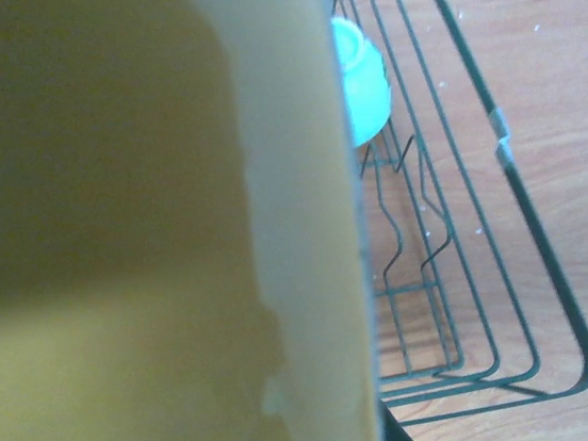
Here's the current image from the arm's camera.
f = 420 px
Measured from the camera, pixel (533, 81) is 16.4 inches away.
The estimated distance from pixel (516, 41) to pixel (385, 283) is 11.9 inches.
As the crow flies, pixel (575, 237) to pixel (587, 382) is 4.5 inches.
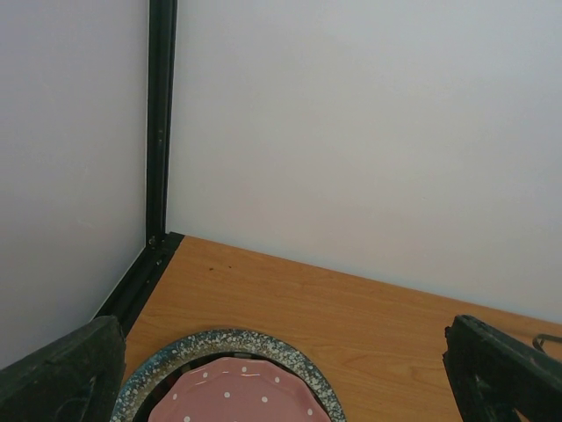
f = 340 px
Measured from the camera, pixel (54, 183) is 14.3 inches away.
The estimated distance from pixel (335, 180) to pixel (54, 183) is 16.4 inches.
As the crow flies, pixel (29, 371) to pixel (422, 186) is 24.0 inches.
